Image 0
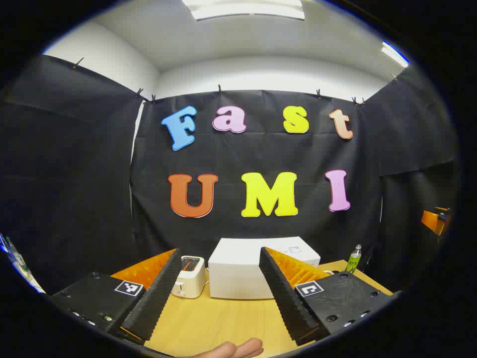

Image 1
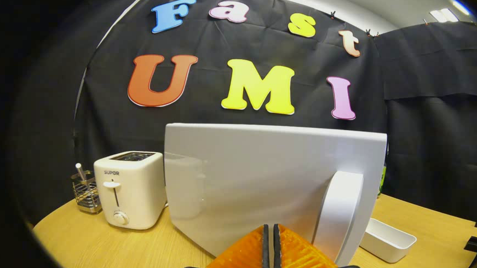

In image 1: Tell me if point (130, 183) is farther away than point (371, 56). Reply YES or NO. NO.
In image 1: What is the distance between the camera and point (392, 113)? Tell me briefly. Looks like 80.2 cm.
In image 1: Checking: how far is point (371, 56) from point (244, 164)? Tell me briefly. Estimated: 136.3 cm.
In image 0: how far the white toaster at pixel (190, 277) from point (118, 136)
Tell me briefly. 102.6 cm
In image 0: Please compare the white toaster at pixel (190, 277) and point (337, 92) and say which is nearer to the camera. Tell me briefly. The closer one is the white toaster at pixel (190, 277).
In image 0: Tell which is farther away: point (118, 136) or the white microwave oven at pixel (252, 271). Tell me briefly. That would be point (118, 136).
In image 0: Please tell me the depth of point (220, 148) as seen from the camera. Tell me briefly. Maybe 94.0 cm.
